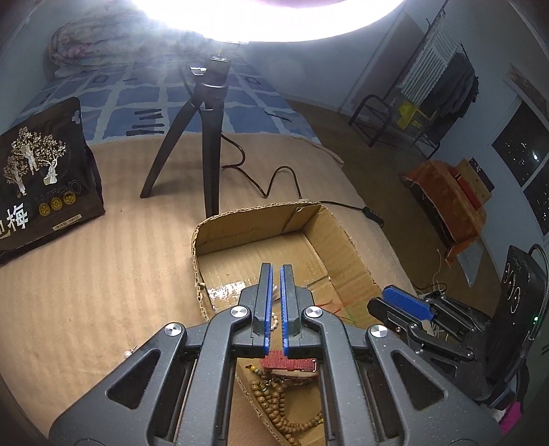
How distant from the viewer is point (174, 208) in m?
0.262

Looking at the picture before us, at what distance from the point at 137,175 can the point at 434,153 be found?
10.455 ft

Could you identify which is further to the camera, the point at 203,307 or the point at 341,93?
the point at 341,93

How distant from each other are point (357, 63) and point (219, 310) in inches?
81.09

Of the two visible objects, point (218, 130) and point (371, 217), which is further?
point (371, 217)

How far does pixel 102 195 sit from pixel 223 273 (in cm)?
20.7

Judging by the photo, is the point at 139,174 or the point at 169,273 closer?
the point at 169,273

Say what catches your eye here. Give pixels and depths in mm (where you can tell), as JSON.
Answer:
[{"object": "black printed bag", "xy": [41, 171]}, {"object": "black tripod", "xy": [206, 138], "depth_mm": 191}]

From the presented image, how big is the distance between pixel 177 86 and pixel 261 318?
67.2 cm

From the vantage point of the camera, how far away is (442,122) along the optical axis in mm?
1594

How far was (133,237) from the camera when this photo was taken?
0.705 ft

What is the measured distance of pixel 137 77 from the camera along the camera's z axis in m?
0.475

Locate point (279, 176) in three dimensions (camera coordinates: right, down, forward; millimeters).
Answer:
(9, -70, 371)

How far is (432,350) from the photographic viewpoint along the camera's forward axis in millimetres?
97

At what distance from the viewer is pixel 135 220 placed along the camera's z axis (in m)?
0.228

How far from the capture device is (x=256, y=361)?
18.2cm

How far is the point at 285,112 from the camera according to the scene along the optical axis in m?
0.597

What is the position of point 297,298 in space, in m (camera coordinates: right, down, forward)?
(0.011, 0.039, 0.094)
